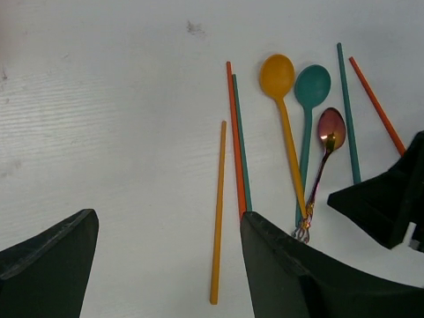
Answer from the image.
the teal chopstick @ (x=243, y=156) camera distance: 37 centimeters
depth reading for the teal spoon @ (x=312, y=85): 39 centimeters
the yellow chopstick @ (x=219, y=216) depth: 35 centimeters
the table @ (x=79, y=92) distance from lens: 33 centimeters
the rainbow spoon @ (x=331, y=128) distance from viewpoint: 39 centimeters
